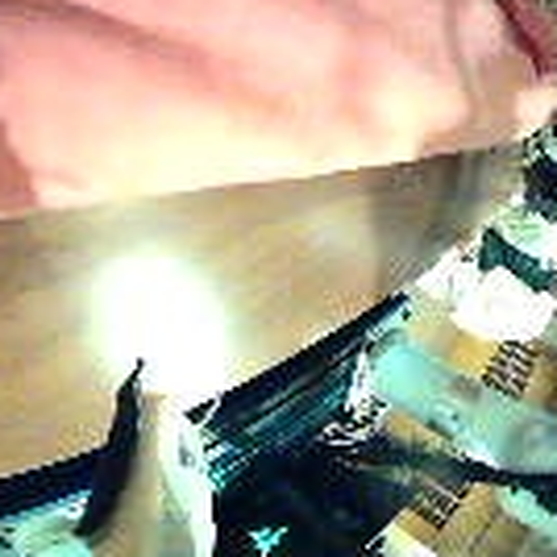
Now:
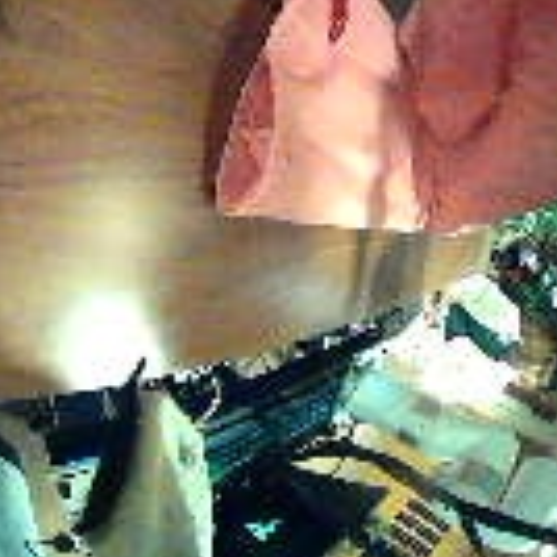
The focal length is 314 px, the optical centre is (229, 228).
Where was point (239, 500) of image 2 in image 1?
[242, 507]
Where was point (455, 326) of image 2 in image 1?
[490, 256]
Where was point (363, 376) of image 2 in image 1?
[384, 350]
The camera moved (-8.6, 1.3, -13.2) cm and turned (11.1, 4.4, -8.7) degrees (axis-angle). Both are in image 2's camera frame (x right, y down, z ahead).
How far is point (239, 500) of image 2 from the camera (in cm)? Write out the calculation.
Same point in image 1: (242, 507)
Lens distortion: too large to triangulate
Depth by eye ~ 39.0 cm
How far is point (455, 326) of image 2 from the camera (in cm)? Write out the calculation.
Same point in image 1: (490, 256)
Lens distortion: too large to triangulate
Depth by eye ~ 108.4 cm
